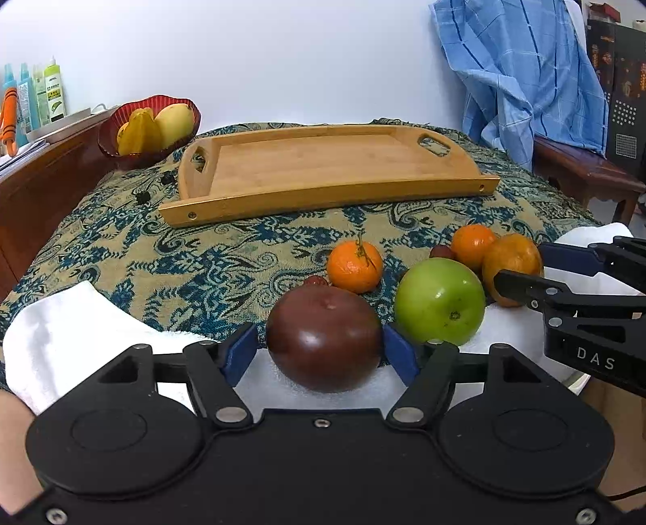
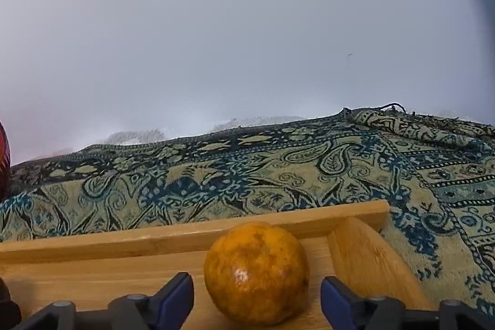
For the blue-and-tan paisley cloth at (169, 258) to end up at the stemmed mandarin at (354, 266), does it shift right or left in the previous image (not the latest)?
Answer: Right
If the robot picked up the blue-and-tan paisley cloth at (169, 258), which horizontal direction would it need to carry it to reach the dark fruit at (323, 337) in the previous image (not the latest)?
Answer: Right
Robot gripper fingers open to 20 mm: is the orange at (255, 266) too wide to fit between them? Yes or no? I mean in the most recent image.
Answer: Yes
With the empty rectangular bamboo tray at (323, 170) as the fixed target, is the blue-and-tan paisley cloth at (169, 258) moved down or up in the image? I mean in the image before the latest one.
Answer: Up
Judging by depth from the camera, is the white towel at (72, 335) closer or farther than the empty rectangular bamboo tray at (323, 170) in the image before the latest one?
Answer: Closer
